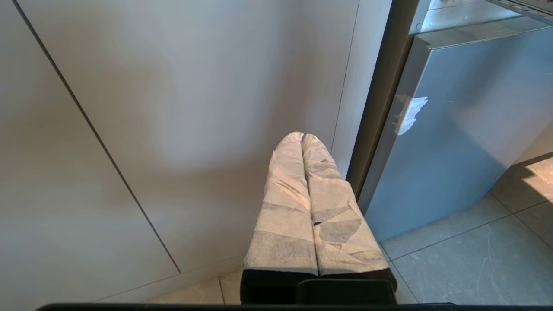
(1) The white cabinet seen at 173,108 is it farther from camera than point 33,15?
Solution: yes
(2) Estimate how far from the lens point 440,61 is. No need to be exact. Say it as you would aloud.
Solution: fifty-one centimetres
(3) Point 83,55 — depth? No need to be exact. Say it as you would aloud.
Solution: thirty-seven centimetres
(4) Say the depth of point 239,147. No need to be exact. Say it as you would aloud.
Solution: fifty-nine centimetres
